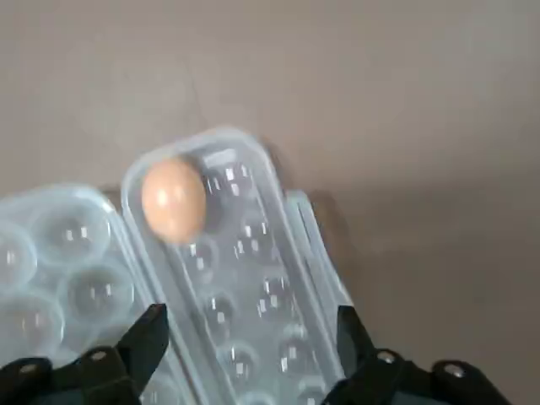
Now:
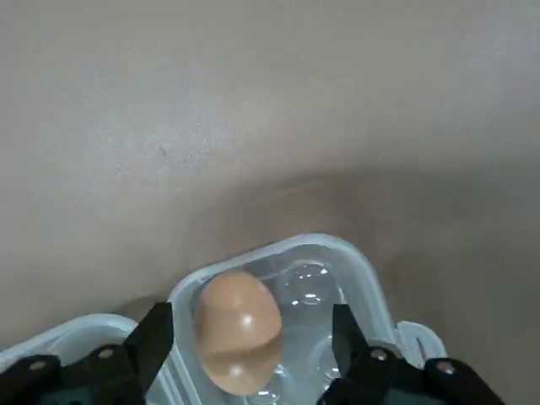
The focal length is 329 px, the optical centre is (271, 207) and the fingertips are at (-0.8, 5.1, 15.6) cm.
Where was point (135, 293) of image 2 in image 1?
[100, 179]
